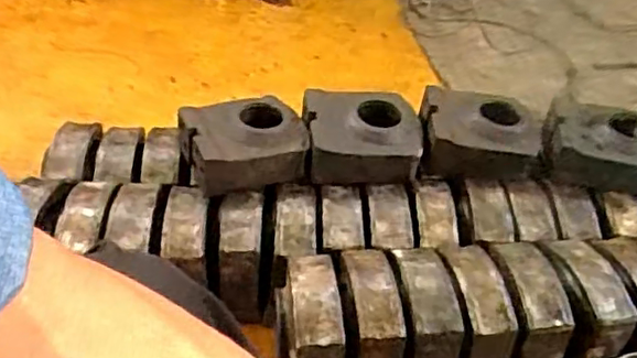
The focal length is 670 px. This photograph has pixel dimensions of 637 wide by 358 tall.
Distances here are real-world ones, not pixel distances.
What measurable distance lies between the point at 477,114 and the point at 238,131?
0.40 m

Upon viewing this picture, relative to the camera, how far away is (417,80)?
5.822 ft

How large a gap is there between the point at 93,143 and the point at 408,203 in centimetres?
54.7

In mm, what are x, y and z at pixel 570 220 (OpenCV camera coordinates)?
(396, 66, 1048)

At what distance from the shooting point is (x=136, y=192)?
41.47 inches

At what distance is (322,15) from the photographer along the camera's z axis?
2037 millimetres

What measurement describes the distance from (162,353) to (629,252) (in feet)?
2.85

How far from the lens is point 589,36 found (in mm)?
1993

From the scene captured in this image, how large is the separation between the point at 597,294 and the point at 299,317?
406 mm

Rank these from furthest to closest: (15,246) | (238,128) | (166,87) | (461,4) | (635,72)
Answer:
(461,4) → (635,72) → (166,87) → (238,128) → (15,246)

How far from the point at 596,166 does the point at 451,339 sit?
0.44 metres

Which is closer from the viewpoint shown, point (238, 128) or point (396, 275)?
point (396, 275)

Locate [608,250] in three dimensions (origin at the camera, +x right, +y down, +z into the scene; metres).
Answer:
(0.431, 0.106, 0.990)

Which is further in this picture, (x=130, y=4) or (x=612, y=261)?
(x=130, y=4)

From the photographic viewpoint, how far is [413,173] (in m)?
1.10

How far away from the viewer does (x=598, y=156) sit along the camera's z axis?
3.628 feet

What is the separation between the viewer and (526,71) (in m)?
1.87

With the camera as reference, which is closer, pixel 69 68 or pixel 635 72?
pixel 69 68

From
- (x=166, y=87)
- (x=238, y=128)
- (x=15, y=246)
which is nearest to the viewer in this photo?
(x=15, y=246)

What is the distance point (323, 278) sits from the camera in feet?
2.98

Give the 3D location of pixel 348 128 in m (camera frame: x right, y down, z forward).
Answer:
(0.049, -0.082, 1.073)

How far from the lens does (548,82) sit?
1.84 metres

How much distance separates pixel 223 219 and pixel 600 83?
50.10 inches
